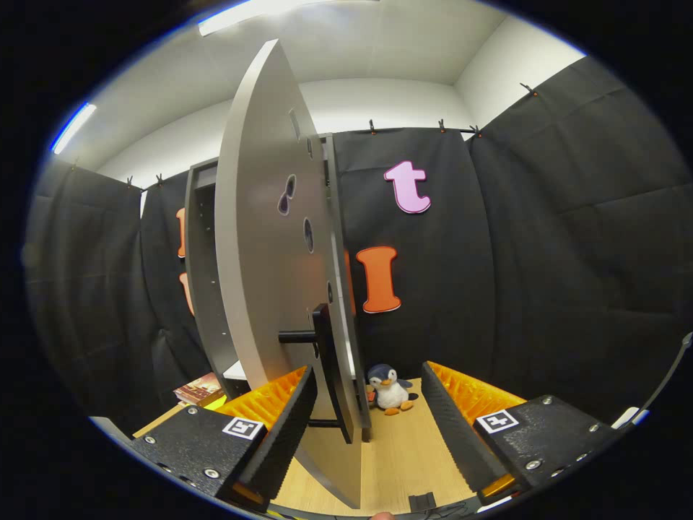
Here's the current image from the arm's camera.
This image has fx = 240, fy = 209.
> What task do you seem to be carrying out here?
Opening or closing a cabinet door
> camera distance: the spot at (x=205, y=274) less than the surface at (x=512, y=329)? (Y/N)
Y
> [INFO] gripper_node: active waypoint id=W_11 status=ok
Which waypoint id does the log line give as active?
W_11
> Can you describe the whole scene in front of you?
A tall grey cabinet with its door swung open stands on a wooden surface, and the door has a black handle between the two gripper fingers. Black curtains hang around the area, decorated with a pink letter t and orange letters. A plush penguin sits near the cabinet, and lights shine on the ceiling above.
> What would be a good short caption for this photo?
A robot gripper reaches toward the black handle of an open grey cabinet door, with a plush penguin nearby.
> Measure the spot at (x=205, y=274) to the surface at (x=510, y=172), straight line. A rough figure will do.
Roughly 46 inches in a straight line.
